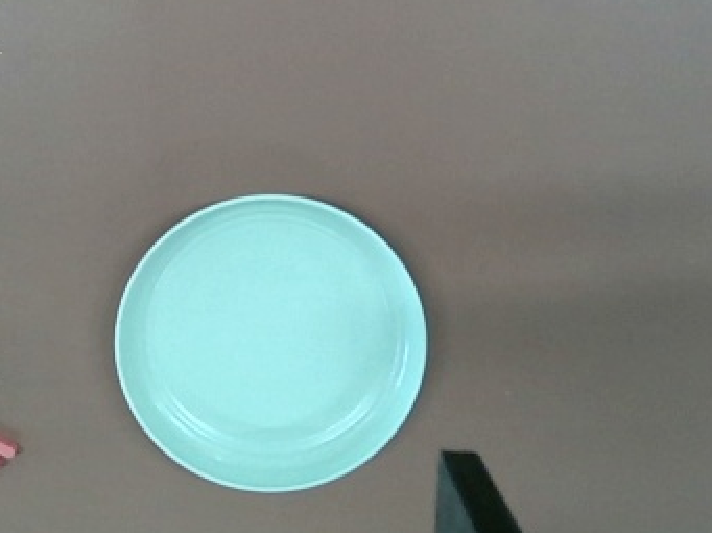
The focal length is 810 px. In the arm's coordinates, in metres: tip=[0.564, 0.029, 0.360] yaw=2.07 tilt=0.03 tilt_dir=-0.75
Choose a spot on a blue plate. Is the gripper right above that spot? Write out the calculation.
Blue plate: at (270, 327)
Going straight down, the gripper lands at: (251, 202)
Offset right in the picture ≈ 0.011 m
Offset up in the picture ≈ -0.087 m
Picture right, in the arm's axes = (cos(yaw), sin(yaw)) = (cos(2.07), sin(2.07)) = (-0.479, 0.878)
Picture up, in the arm's axes = (-sin(yaw), cos(yaw)) = (-0.878, -0.479)
Move = offset right × picture right + offset up × picture up = 0.011 × (-0.479, 0.878) + (-0.087) × (-0.878, -0.479) = (0.071, 0.051) m
New position = tip + move = (0.564, 0.029) + (0.071, 0.051) = (0.635, 0.080) m
Distance to move = √(0.071² + 0.051²) = 0.087 m
Lined up (within 0.02 m)? 0.087 ≥ 0.02, so no
